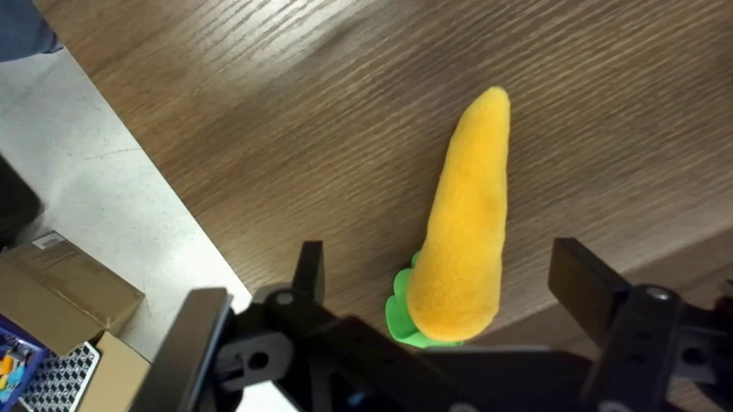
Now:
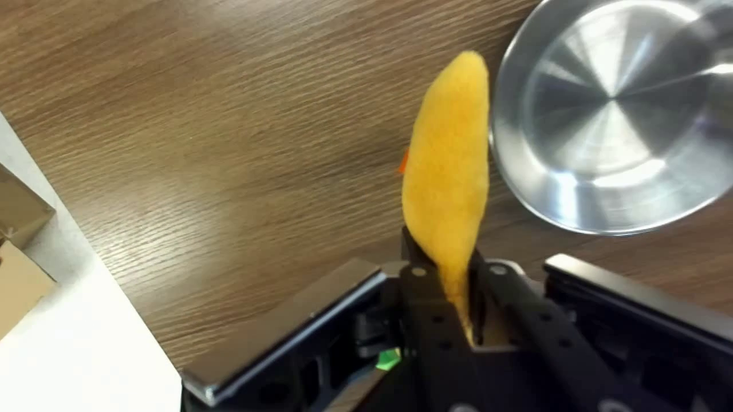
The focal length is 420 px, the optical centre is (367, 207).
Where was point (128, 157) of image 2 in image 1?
[311, 220]
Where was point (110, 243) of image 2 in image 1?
hidden
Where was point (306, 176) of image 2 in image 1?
[527, 209]
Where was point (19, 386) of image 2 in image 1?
out of view
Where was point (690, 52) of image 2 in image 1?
out of view
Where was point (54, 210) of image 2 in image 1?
[143, 295]
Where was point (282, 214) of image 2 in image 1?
hidden
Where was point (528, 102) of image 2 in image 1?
out of view
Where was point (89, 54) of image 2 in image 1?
[266, 111]
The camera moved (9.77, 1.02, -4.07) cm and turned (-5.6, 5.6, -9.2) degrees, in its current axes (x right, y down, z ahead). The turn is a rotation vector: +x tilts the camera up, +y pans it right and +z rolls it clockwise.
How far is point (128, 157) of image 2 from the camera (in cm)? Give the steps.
Match in image 1: (311, 220)
Lens distortion: small
Without the rotation = (311, 220) rotated by (5.6, -5.6, 9.2) degrees = (270, 166)
Shift in x = 270 - 128 = 142 px
Pixels from centre = 270 - 367 = -97 px
Depth = (focal length * move right - pixels from centre * move ahead) / shift = (420 * 9.77 - (-97) * (-4.07)) / 142 = (4103.4 - 394.79) / 142 = 3708.61 / 142 = 26.1 cm
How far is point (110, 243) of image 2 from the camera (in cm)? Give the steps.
Match in image 1: hidden, so can't triangulate
Depth: about 28.8 cm
